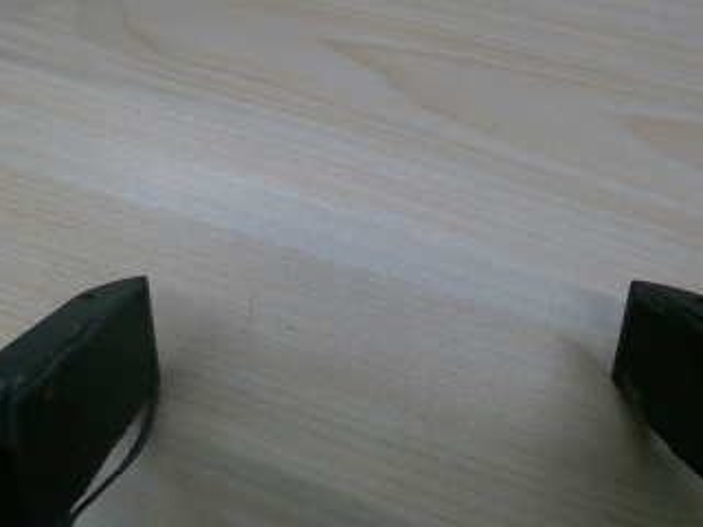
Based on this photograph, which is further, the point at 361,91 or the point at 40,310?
the point at 361,91

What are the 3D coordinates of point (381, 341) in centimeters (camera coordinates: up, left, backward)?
(-1.7, -0.6, -10.2)

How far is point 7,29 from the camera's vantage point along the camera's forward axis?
0.144 meters

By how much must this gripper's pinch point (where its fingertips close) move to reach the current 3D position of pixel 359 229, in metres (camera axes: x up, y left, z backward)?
(0.017, 0.005, -0.002)

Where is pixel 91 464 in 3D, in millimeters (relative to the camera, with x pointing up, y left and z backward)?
(-28, 36, -65)

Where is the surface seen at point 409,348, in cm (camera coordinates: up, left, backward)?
(-1.8, -1.2, -10.1)

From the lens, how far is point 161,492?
87 mm

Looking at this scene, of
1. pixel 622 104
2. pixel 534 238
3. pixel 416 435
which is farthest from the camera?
pixel 622 104

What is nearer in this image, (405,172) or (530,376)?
(530,376)

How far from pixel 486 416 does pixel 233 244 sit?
0.067 meters

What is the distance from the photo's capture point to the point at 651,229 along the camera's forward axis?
11.6 centimetres

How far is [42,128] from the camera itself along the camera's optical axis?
0.127m

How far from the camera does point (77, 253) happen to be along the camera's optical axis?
110 millimetres

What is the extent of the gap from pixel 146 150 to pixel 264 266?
0.158 ft

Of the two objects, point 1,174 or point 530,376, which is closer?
point 530,376

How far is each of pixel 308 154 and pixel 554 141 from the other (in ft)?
0.215

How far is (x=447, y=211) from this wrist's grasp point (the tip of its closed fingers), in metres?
0.028

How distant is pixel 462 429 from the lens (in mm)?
94

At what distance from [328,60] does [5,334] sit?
0.358ft

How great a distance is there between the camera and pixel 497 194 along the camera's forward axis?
12.0 centimetres

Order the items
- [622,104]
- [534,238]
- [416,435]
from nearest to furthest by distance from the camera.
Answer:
1. [416,435]
2. [534,238]
3. [622,104]

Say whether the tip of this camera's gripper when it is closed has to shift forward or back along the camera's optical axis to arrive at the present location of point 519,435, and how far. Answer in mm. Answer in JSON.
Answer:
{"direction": "back", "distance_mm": 19}

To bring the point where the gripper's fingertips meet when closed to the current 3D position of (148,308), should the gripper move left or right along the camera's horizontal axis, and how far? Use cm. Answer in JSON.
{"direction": "left", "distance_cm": 4.1}

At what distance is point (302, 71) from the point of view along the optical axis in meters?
0.138

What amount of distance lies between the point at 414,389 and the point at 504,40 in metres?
0.111

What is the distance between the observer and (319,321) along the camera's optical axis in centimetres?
10.4

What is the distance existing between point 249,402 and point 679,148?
5.00 inches
